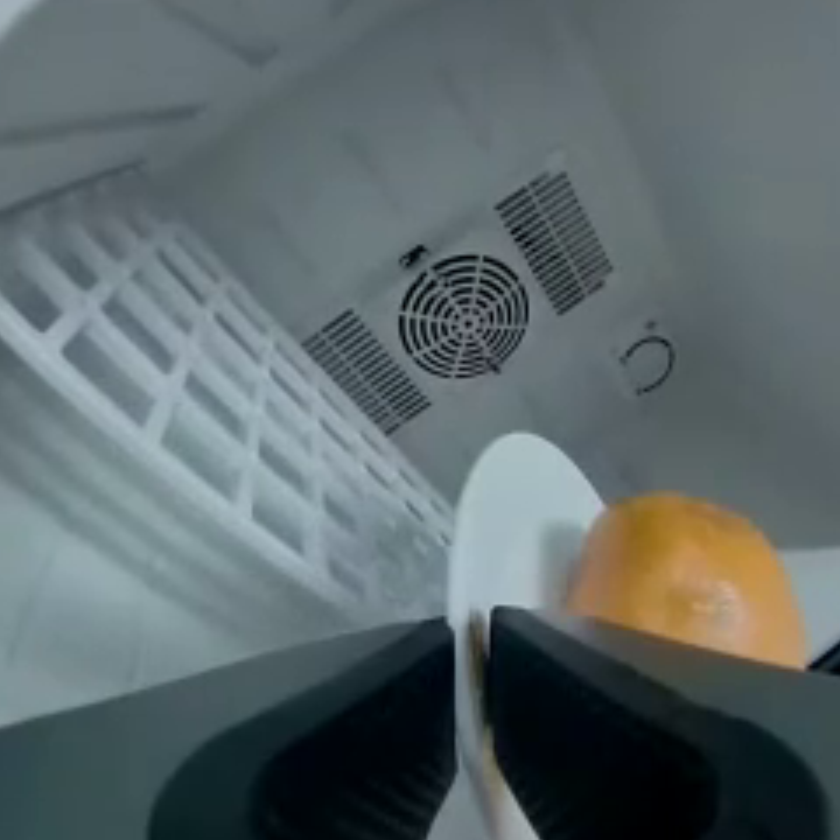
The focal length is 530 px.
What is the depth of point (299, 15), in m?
0.164
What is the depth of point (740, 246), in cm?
25.9
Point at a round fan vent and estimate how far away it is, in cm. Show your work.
Pixel: (456, 309)
Opposite edges: (447, 380), (478, 254)
Size in the image = √((478 - 447)² + (380 - 254)²) = 130 px
Physical size ≈ 8.0 cm
Depth = focal length × physical size / size in the image = 530 × 8.0 / 130 = 32.6 cm
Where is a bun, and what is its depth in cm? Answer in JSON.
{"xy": [680, 586], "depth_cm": 12.6}
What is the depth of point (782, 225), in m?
0.212
